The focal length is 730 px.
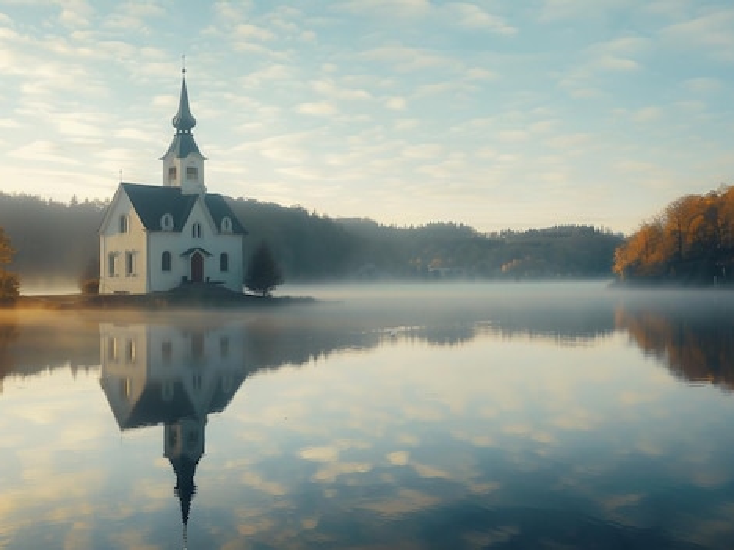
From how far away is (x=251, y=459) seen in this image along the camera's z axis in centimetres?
1134

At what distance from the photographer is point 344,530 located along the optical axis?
27.4 ft

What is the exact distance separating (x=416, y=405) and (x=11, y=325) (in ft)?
104

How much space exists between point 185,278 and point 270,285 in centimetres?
765

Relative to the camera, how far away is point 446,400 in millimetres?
16360

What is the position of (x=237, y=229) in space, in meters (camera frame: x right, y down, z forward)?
(-11.89, -4.18, 67.95)

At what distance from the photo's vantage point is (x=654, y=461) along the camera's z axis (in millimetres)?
11138

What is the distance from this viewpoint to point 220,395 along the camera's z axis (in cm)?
1691

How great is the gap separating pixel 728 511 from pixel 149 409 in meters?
10.9

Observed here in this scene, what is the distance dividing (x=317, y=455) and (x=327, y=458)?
0.80 feet

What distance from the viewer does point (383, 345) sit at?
92.8ft

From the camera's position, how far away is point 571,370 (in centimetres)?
2088

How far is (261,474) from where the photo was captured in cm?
1060

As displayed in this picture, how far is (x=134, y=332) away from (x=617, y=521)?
1130 inches

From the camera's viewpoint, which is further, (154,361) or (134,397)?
(154,361)

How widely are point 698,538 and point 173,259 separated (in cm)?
5880

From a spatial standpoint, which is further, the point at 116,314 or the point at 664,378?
the point at 116,314

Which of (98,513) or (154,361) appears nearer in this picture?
(98,513)

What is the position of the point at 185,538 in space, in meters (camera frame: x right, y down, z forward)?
(-2.00, 2.91, 8.17)

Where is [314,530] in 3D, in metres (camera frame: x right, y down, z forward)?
(-0.59, 2.90, 8.35)

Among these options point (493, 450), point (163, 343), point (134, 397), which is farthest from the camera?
point (163, 343)

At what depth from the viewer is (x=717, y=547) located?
7.71 m

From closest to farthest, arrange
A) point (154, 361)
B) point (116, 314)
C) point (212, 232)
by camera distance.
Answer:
point (154, 361), point (116, 314), point (212, 232)
